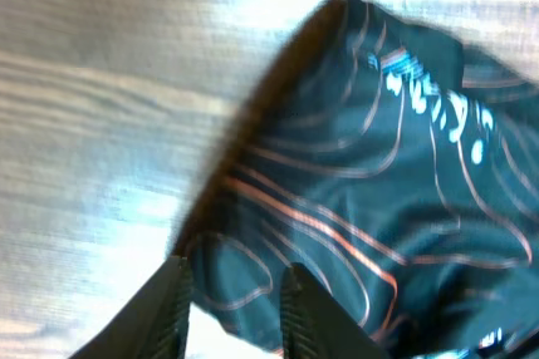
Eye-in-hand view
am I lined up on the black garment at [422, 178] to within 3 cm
no
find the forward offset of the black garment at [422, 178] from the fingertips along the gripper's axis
The black garment at [422, 178]: 0.065 m.
